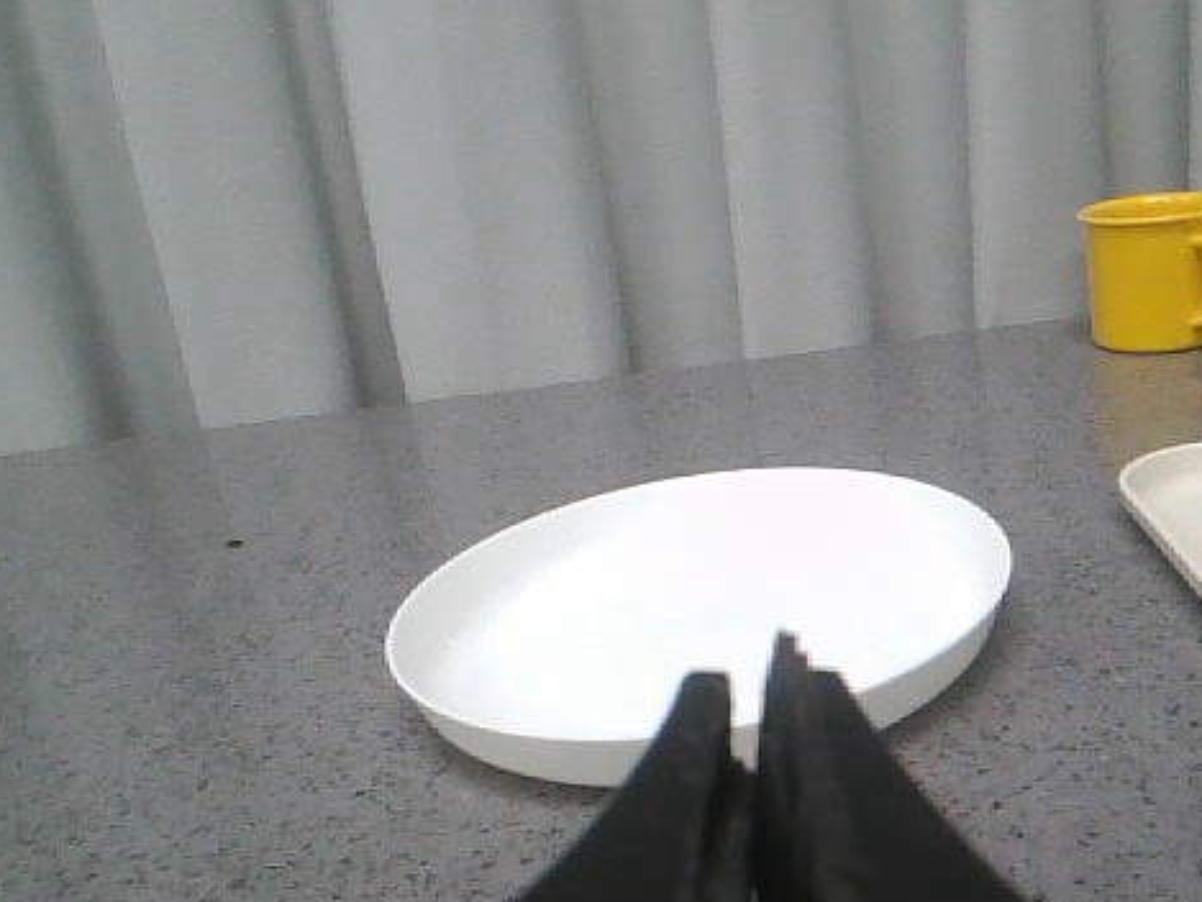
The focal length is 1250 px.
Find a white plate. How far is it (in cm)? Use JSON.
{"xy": [706, 611], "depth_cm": 40.3}
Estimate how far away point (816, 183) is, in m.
0.69
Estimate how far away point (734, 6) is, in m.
0.66
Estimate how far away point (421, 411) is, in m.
0.72
